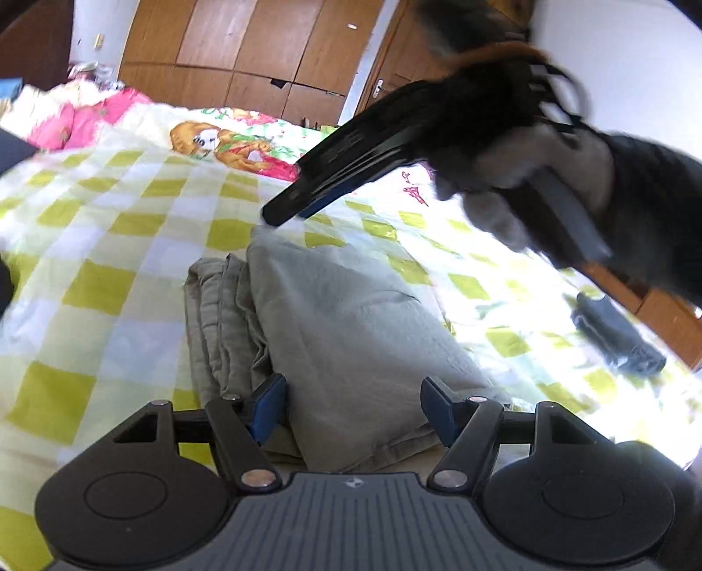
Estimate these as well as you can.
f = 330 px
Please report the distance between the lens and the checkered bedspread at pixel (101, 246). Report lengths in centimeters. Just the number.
24
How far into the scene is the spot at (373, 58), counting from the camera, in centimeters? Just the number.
224
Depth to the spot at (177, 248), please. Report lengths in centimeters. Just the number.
28
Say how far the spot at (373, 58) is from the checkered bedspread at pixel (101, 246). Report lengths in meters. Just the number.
2.90
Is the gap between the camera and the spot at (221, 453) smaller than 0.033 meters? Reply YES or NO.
NO
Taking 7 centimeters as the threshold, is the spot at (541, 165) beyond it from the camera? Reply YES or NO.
YES
